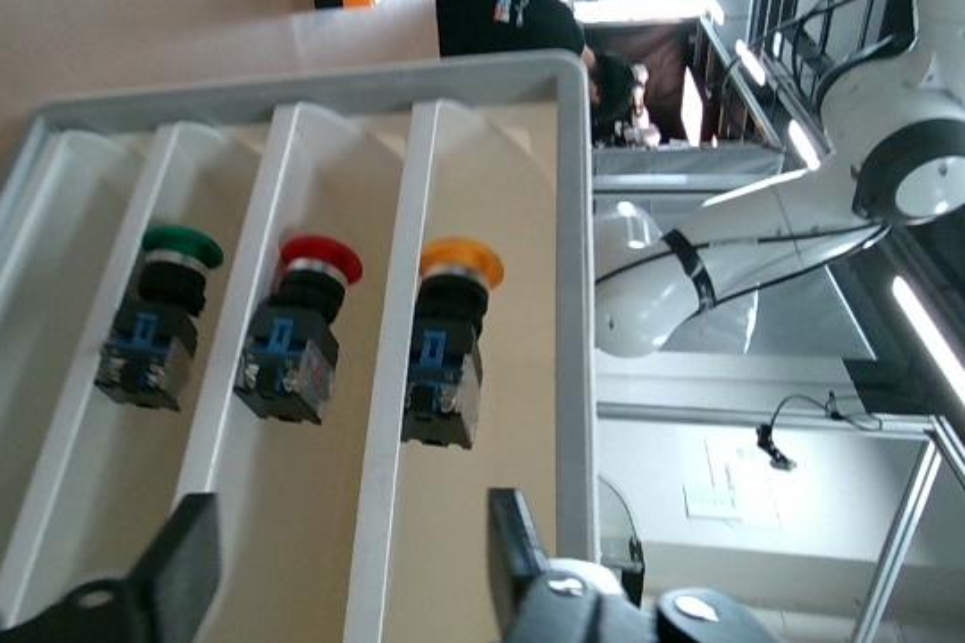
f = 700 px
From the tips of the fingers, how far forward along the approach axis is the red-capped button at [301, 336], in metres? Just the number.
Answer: 0.11
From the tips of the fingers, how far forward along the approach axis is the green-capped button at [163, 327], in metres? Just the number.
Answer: 0.12
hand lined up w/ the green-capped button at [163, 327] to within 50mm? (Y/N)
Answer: N
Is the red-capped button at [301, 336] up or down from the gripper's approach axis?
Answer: up
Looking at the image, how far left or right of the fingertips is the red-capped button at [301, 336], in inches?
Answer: left by 1
